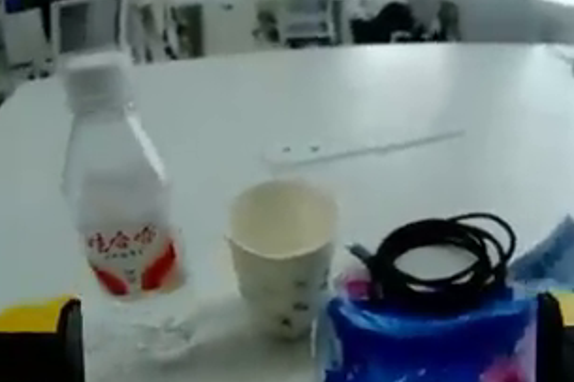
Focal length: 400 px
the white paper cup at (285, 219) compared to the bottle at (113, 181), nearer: the bottle
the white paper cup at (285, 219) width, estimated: 2.0 inches
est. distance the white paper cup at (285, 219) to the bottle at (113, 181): 4.5 inches
